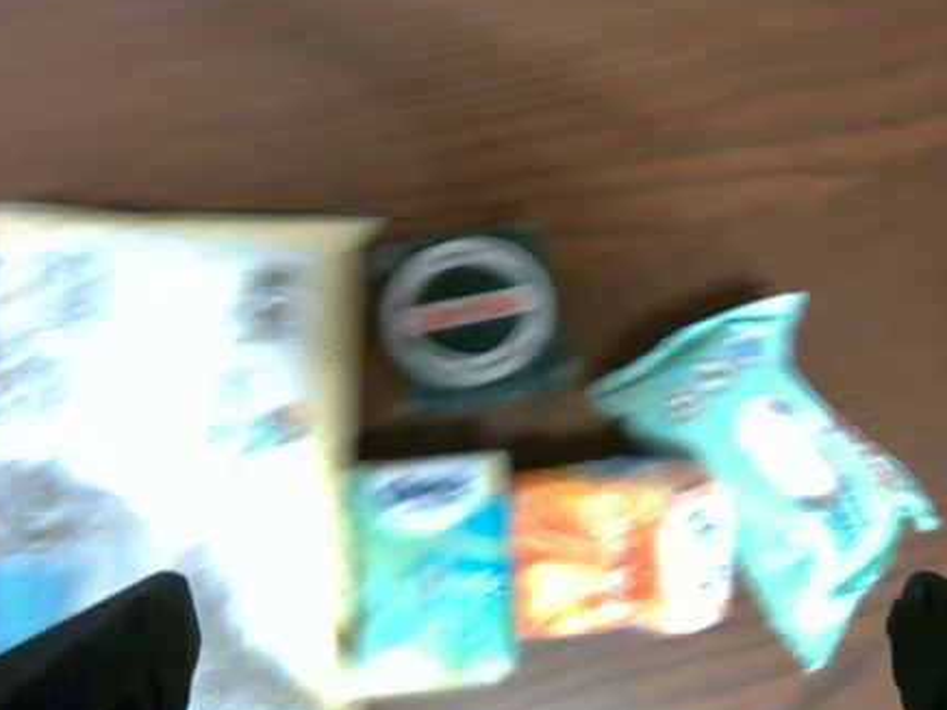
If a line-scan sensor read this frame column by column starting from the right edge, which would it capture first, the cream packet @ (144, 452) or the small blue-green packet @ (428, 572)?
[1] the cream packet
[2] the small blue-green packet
[2] the small blue-green packet
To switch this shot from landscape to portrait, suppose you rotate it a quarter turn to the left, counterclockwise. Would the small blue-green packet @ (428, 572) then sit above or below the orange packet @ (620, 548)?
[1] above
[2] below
[2] below
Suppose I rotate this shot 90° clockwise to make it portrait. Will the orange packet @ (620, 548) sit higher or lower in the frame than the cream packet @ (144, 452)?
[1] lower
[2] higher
[1] lower
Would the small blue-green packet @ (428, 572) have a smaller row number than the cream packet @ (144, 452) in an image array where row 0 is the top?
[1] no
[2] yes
[1] no
